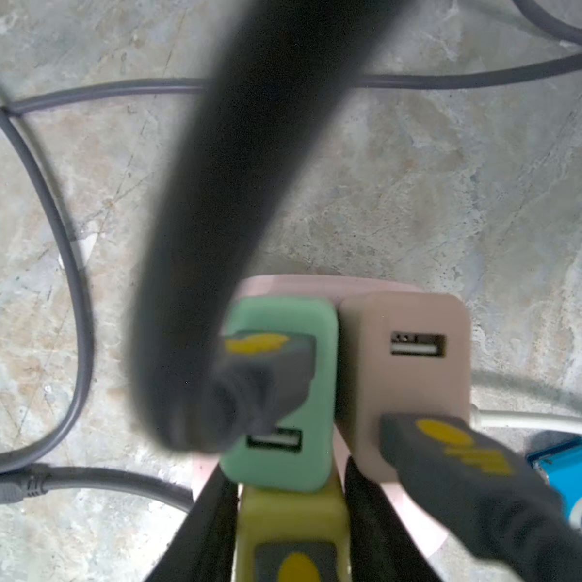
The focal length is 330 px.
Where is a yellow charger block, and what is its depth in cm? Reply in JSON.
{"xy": [292, 522], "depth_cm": 7.0}
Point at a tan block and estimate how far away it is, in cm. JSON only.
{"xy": [406, 384], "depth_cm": 7.4}
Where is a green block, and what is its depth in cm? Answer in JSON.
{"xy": [282, 469], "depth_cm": 7.2}
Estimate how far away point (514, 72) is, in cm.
15.4
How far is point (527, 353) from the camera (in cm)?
14.9
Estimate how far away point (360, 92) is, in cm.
15.4
